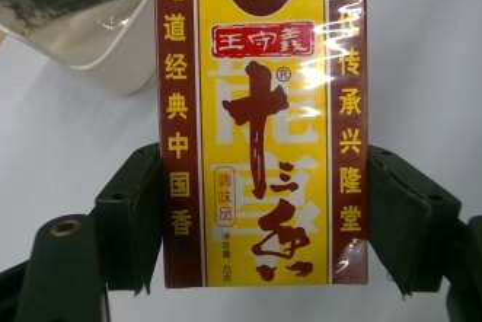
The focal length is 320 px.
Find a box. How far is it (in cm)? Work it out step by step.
Pixel: (262, 31)
Edges: (161, 130), (366, 125)
Size in the image = √((366 - 161)² + (130 - 125)²) = 205 px
True size ≈ 5.2 cm
Distance = focal length · true size / size in the image = 320 · 5.2 / 205 = 8.1 cm
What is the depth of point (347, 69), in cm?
7.9
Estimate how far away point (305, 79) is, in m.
0.079
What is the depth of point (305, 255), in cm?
8.2
